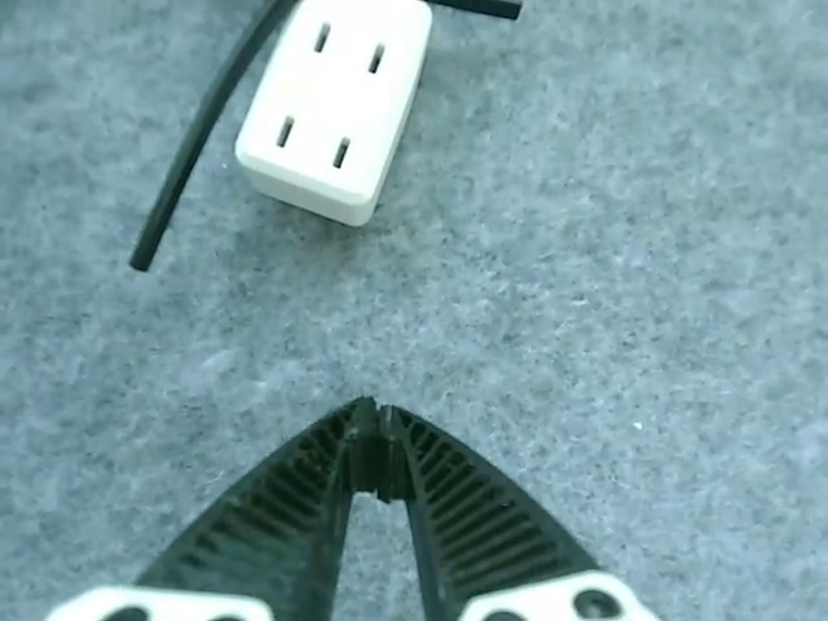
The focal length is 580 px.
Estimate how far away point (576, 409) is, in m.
0.141
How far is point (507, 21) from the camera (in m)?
0.146
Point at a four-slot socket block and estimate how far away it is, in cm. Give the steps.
Pixel: (339, 104)
Endpoints: (265, 69), (406, 121)
Span in the image = sqrt((406 - 265)**2 + (121 - 69)**2) = 150 px
True span ~ 3.1 cm
Distance = focal length * true span / span in the image = 580 * 3.1 / 150 = 12.0 cm
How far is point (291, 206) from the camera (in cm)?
14.4
